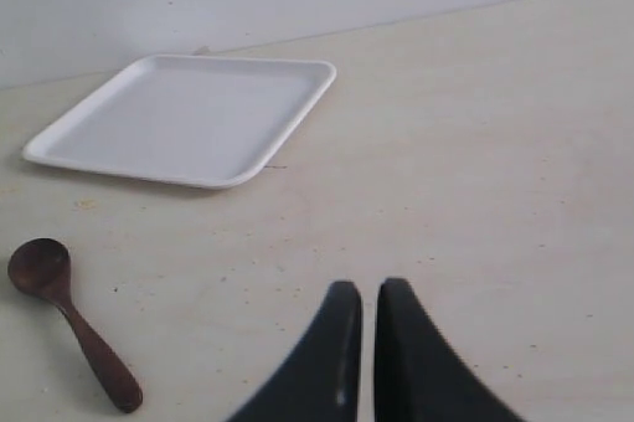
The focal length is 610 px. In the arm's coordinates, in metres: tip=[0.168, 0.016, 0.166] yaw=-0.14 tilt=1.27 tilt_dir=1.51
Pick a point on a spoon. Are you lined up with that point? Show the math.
Spoon: at (40, 266)
Spot straight below the gripper: below the image
Error right in the image ≈ -0.271 m
Error up in the image ≈ 0.218 m
Image right, in the arm's axes = (cos(yaw), sin(yaw)) = (cos(-0.14), sin(-0.14)) = (0.990, -0.140)
Image up, in the arm's axes = (-sin(yaw), cos(yaw)) = (0.140, 0.990)
Move = error right × image right + error up × image up = -0.271 × (0.990, -0.140) + 0.218 × (0.140, 0.990) = (-0.238, 0.254) m
New position = tip + move = (0.168, 0.016) + (-0.238, 0.254) = (-0.070, 0.270) m
Length of the move = √((-0.238)² + 0.254²) = 0.348 m
Lined up (within 0.02 m)? 0.348 ≥ 0.02, so no
